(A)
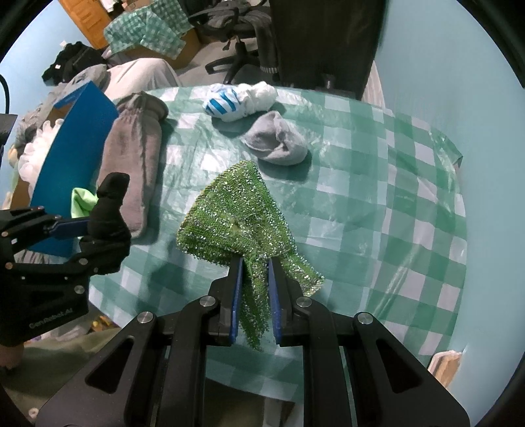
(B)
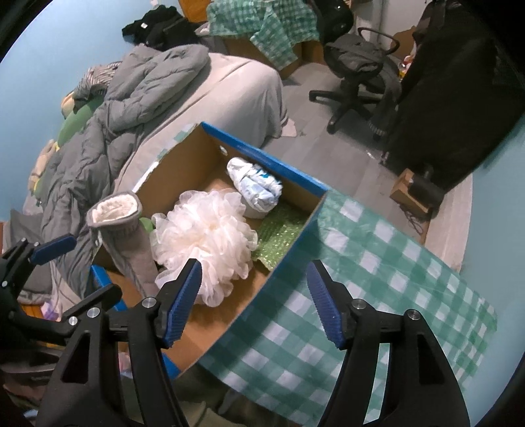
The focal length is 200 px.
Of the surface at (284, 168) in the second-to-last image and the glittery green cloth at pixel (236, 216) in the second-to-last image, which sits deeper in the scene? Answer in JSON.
{"answer": "surface at (284, 168) in the second-to-last image"}
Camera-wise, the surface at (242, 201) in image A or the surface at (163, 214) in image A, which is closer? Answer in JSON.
{"answer": "surface at (242, 201) in image A"}
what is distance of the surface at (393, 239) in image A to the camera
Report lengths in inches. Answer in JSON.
{"answer_in": 7.0}
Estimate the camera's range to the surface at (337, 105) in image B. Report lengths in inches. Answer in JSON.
{"answer_in": 49.9}
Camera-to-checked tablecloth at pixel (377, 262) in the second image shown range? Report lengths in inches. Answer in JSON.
{"answer_in": 11.1}
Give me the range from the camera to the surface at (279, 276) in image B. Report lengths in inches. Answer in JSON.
{"answer_in": 12.0}
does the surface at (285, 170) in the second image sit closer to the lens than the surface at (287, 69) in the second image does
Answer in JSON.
{"answer": true}
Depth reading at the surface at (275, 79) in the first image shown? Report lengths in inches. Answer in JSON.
{"answer_in": 45.2}
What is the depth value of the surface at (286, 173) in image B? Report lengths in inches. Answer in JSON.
{"answer_in": 9.9}
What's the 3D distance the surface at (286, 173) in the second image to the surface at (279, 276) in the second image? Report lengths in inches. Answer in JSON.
{"answer_in": 6.2}
